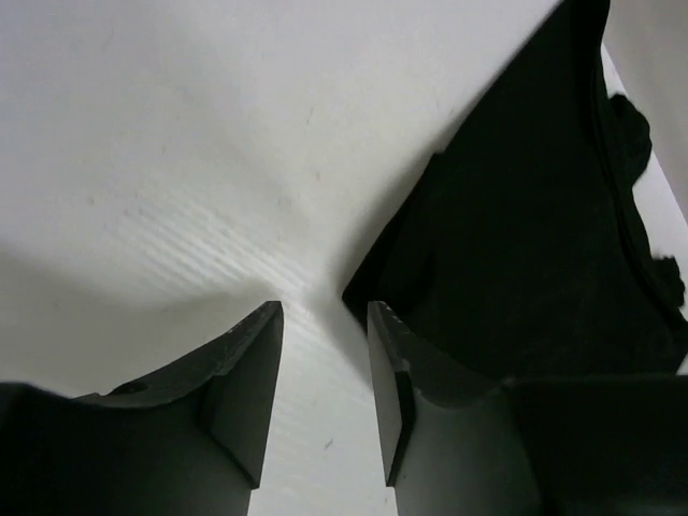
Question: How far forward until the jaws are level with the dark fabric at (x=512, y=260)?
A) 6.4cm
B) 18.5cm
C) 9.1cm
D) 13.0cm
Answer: C) 9.1cm

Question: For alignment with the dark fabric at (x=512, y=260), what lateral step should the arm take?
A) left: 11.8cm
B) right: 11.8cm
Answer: B) right: 11.8cm

